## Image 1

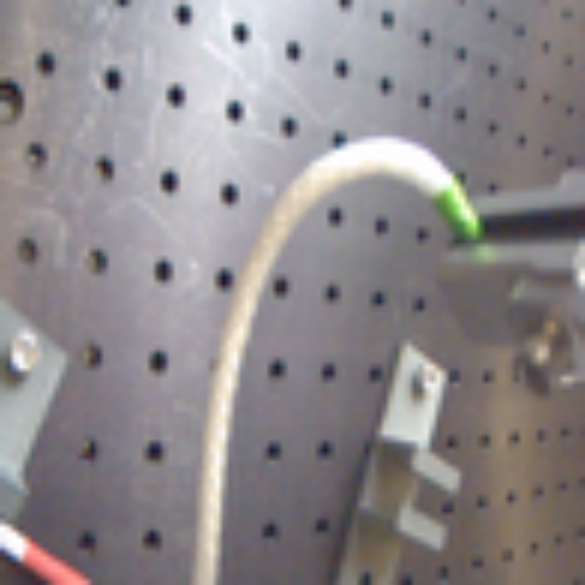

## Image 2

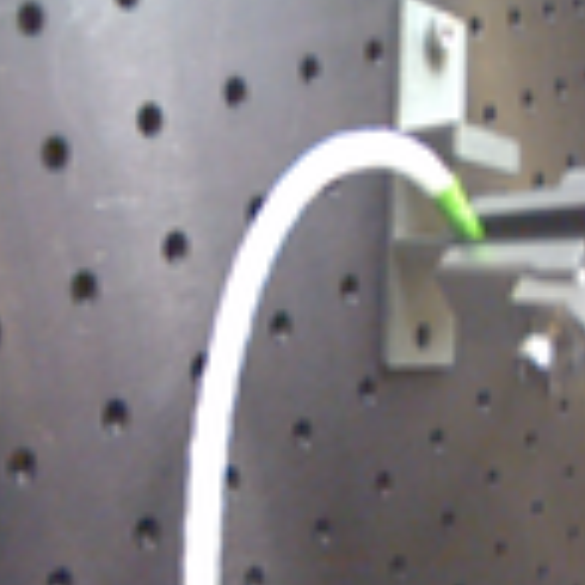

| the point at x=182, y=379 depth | 159 mm |
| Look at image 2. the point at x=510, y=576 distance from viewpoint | 237 mm |
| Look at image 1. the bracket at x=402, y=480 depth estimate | 263 mm |
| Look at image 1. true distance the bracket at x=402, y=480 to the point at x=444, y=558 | 57 mm |
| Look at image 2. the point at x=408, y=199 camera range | 191 mm |
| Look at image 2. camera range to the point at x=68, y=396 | 143 mm |
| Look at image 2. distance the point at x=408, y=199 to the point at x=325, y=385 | 50 mm |
